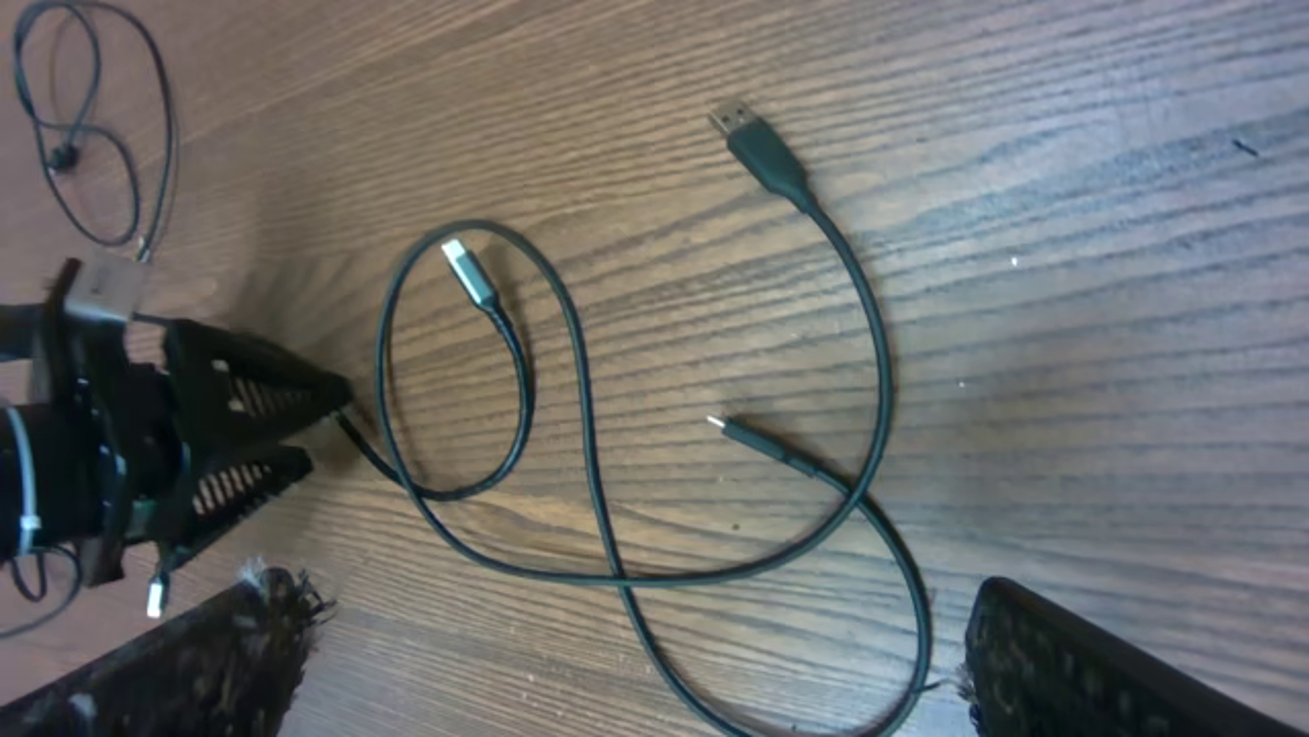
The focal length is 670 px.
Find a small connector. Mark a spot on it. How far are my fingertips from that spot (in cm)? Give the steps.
Where the fingertips would meet: pixel (647, 609), depth: about 9.5 cm
Small connector: pixel (461, 256), depth: about 29.5 cm
Forward = object depth - fingertip depth = 29.5 - 9.5 = 20.0 cm
Right of the fingertips: about -8.3 cm
Down from the fingertips: about -8.3 cm
Total distance = sqrt(forward^2 + right^2 + down^2) = sqrt(20.0^2 + (-8.3)^2 + (-8.3)^2) = 23.2 cm
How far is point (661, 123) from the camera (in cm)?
25.1
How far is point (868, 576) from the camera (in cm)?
22.3
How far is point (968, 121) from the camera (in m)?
0.20
